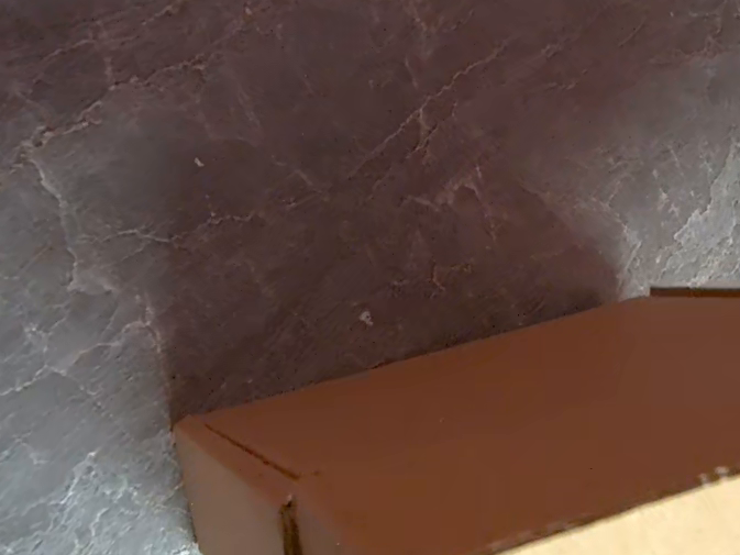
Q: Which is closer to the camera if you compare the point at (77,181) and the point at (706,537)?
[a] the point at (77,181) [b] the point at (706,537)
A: [b] the point at (706,537)
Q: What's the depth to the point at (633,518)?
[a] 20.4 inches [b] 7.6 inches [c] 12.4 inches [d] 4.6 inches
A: [d] 4.6 inches
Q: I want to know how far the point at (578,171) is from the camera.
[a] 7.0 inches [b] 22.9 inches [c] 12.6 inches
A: [c] 12.6 inches
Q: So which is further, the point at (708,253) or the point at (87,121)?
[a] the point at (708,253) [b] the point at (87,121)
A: [a] the point at (708,253)
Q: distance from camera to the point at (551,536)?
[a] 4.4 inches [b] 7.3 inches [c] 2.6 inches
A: [a] 4.4 inches
